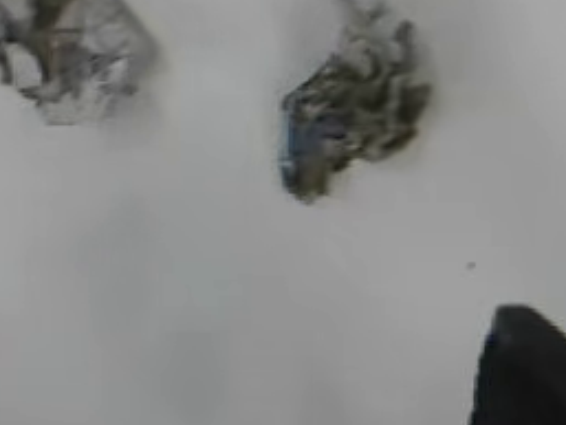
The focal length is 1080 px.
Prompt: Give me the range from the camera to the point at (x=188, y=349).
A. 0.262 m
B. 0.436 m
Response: A. 0.262 m

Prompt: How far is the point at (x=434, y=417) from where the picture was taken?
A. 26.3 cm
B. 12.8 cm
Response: A. 26.3 cm

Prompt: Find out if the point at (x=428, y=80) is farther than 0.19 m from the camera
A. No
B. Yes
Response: B. Yes

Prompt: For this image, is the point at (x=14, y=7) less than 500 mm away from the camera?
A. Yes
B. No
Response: A. Yes

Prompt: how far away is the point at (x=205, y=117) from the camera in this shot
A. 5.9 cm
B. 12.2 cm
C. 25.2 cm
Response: C. 25.2 cm

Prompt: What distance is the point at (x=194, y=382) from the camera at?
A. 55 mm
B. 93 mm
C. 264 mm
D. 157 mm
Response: C. 264 mm

